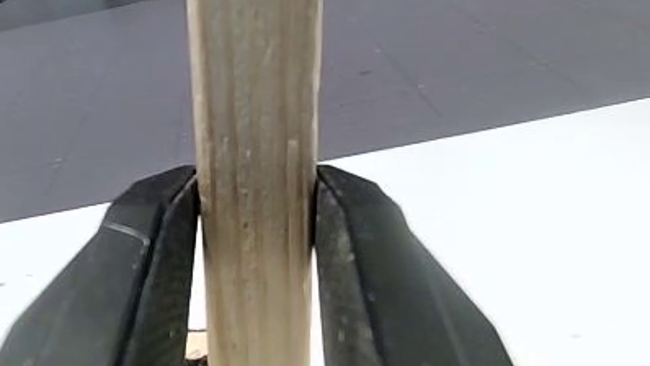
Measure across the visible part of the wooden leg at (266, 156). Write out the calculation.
Physical size ≈ 2.2 cm
Edge pixels: (198, 156), (316, 156)
Apparent size = 316 − 198 = 118 px
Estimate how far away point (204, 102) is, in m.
0.09
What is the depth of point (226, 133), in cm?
9.0
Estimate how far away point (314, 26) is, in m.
0.09
